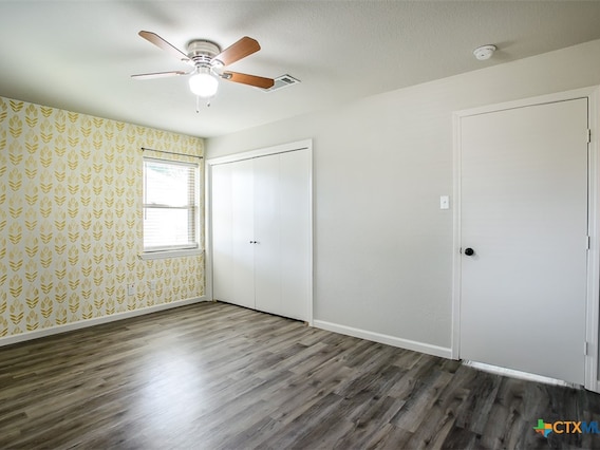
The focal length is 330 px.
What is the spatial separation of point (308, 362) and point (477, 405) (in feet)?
4.30

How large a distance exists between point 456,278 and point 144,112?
3777 mm

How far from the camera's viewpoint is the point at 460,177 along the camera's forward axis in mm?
2944

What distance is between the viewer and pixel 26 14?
191 cm

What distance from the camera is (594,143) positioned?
7.98ft

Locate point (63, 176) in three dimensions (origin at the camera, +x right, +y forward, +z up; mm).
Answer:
(-2766, 3694, 562)

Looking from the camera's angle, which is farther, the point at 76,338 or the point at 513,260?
the point at 76,338

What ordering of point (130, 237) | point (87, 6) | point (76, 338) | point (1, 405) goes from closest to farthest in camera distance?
point (87, 6) → point (1, 405) → point (76, 338) → point (130, 237)

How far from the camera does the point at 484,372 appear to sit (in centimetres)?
277

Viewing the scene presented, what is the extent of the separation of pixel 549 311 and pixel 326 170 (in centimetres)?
239

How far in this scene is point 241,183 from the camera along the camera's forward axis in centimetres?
473

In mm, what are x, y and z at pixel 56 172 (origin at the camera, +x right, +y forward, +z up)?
(-2809, 3634, 602)

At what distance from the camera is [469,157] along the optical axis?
2908 mm

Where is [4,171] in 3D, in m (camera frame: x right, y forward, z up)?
(-3.09, 3.28, 0.56)

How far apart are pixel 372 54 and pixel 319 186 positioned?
1.62m

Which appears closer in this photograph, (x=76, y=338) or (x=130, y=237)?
(x=76, y=338)

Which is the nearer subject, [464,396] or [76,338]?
[464,396]

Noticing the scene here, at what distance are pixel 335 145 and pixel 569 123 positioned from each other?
2014 millimetres

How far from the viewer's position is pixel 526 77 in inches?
105

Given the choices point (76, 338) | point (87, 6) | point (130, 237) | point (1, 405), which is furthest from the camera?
point (130, 237)

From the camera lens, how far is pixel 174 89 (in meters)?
3.08

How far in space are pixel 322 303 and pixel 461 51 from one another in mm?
2784

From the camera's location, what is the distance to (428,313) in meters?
3.12
